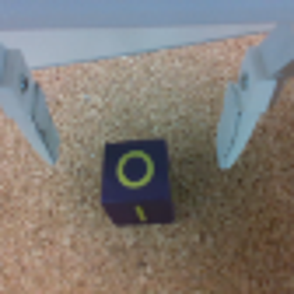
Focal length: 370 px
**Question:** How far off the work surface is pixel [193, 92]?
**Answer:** 0.0 cm

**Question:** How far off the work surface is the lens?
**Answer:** 19.8 cm

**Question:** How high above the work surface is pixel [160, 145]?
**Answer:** 3.4 cm

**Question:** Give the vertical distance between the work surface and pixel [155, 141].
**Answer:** 3.4 cm

